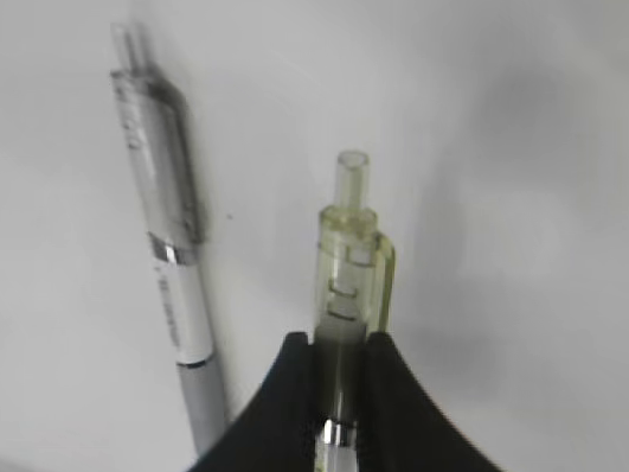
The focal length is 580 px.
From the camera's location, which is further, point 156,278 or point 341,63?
point 156,278

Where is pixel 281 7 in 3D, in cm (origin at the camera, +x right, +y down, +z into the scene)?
(-0.8, -5.6, 14.4)

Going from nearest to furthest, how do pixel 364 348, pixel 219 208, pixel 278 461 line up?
pixel 278 461, pixel 364 348, pixel 219 208

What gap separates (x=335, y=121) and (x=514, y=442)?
111 mm

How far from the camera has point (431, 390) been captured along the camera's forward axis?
0.176 m

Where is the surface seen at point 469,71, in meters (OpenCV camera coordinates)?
(0.038, -0.040, 0.140)

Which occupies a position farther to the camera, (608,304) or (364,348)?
(608,304)

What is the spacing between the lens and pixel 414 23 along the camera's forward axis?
0.139m

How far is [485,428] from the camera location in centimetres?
17.7

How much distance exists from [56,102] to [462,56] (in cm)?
11.2

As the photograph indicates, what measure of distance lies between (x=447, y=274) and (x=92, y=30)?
116mm

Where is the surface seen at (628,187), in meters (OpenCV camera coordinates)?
(0.078, -0.012, 0.142)

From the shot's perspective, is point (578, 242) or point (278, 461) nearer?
point (278, 461)

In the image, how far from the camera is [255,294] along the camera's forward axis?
177 mm

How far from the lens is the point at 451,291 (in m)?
0.163

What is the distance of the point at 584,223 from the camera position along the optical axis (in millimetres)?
148

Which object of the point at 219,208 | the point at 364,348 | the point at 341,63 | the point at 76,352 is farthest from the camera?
the point at 76,352

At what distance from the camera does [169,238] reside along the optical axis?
0.544 ft

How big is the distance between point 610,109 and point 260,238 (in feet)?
0.321

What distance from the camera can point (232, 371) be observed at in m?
0.189

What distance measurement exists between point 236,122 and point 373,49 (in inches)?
1.64

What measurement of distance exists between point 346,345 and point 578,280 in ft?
0.262

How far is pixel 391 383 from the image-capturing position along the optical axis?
0.309 ft
